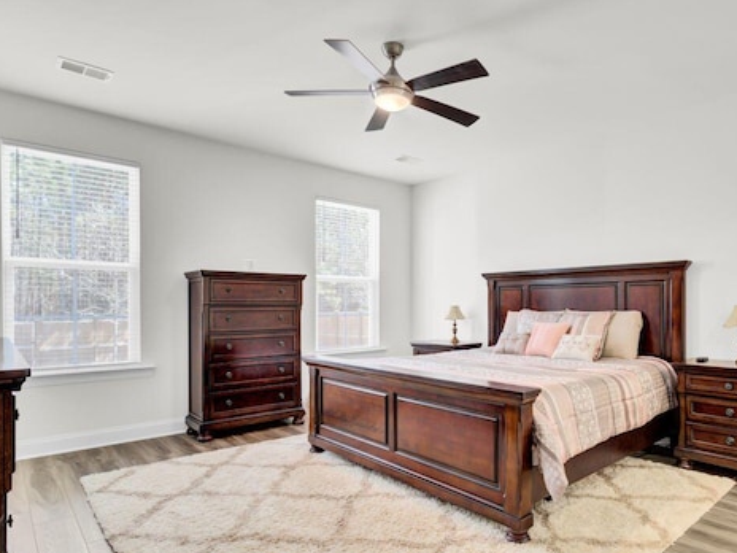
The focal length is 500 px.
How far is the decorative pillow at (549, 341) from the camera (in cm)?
428.1
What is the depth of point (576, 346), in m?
4.04
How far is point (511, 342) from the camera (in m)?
4.51
